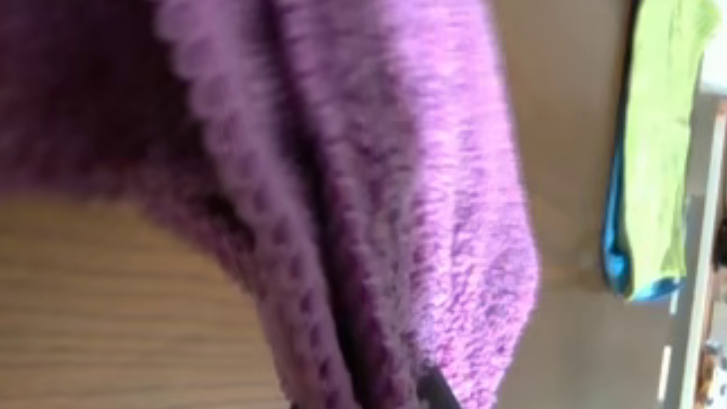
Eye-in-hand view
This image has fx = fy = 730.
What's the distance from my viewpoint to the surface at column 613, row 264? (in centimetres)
55.1 centimetres.
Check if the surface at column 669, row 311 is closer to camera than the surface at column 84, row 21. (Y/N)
N.
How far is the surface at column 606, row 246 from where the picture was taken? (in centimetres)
54.2 centimetres.
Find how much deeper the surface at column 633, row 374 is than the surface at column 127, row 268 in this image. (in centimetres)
56.9 centimetres.
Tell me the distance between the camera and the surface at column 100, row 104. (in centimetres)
13.8 centimetres.
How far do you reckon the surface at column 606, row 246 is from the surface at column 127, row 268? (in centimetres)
44.6 centimetres.
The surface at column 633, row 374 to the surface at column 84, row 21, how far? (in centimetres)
70.4 centimetres.
